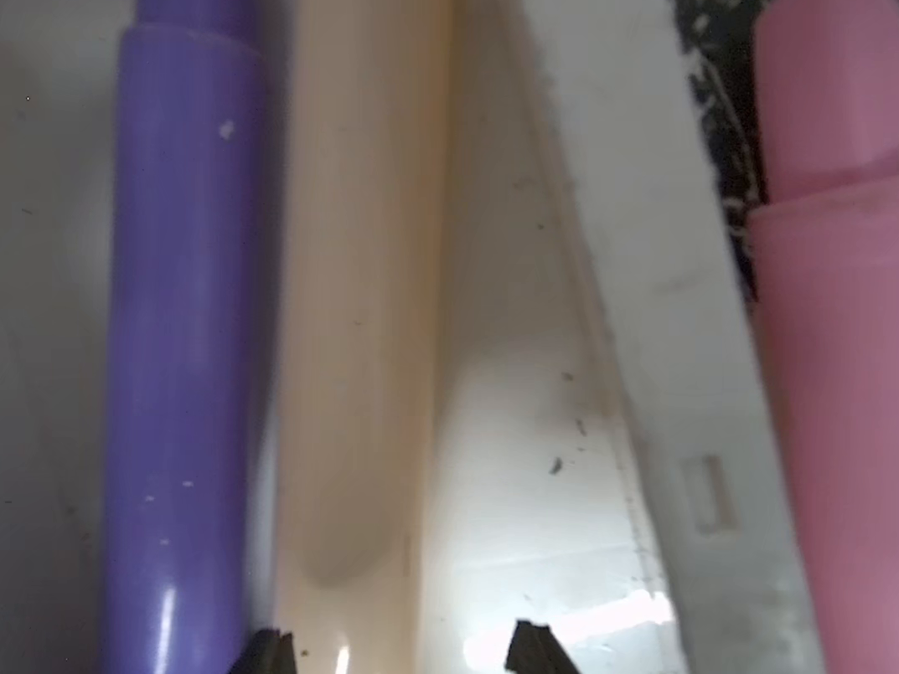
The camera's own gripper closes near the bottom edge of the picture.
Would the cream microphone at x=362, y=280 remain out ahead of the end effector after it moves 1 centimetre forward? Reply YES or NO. YES
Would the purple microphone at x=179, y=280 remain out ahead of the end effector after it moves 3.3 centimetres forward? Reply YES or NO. YES
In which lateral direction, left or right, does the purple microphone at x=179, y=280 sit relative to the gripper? Left
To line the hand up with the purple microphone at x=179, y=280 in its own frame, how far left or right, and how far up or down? 5.0 centimetres left and 4.4 centimetres up
